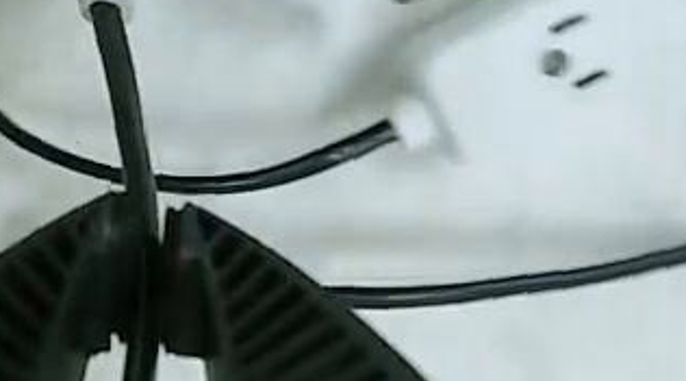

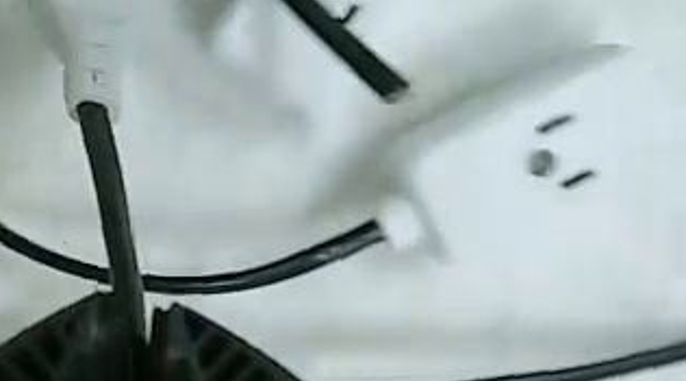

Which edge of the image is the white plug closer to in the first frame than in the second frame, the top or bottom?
Top.
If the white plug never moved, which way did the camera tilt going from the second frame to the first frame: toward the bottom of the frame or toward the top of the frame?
Toward the bottom of the frame.
